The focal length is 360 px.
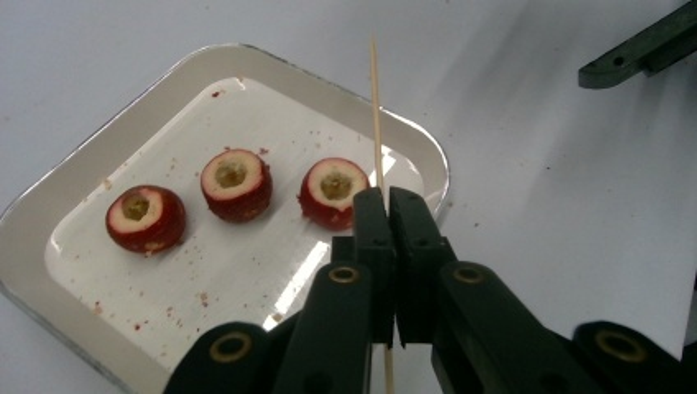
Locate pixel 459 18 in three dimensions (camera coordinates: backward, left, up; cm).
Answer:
(-23.5, -7.3, 11.8)

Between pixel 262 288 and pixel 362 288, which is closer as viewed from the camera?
pixel 362 288

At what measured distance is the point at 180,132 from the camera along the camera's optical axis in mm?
183

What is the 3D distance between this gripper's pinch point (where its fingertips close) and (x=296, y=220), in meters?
0.059

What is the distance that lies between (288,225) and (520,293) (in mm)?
105

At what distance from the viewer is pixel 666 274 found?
158 mm

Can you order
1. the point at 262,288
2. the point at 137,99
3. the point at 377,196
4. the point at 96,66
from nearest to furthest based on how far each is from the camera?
the point at 377,196 < the point at 262,288 < the point at 137,99 < the point at 96,66

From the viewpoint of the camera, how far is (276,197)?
0.548ft

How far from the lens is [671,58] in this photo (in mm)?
127

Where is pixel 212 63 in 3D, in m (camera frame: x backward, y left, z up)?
(-0.193, 0.074, 0.073)

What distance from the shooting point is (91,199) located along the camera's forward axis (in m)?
0.165

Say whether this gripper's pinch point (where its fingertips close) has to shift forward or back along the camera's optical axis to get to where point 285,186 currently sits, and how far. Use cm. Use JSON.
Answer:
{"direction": "forward", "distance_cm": 5.7}

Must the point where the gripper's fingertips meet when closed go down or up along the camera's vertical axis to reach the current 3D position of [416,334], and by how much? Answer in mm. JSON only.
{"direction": "down", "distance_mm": 22}

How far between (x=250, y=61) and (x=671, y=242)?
22.7 centimetres

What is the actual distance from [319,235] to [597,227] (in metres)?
0.131

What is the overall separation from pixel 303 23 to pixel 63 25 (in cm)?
14.9

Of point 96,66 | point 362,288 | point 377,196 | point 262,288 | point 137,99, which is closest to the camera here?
point 362,288

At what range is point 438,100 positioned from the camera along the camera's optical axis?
0.202 metres

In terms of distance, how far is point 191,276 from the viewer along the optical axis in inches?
5.88

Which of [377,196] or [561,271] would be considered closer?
[377,196]

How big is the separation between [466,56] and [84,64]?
0.744ft

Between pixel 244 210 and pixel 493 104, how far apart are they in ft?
0.487

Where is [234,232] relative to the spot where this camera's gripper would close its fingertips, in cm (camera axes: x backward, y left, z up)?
(-4.5, 6.1, -0.8)

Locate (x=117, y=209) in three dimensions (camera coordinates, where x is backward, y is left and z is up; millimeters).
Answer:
(-143, 94, -5)

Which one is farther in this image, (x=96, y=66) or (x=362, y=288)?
(x=96, y=66)

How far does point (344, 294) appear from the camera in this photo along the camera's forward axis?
0.206 ft

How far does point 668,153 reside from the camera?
18.8cm
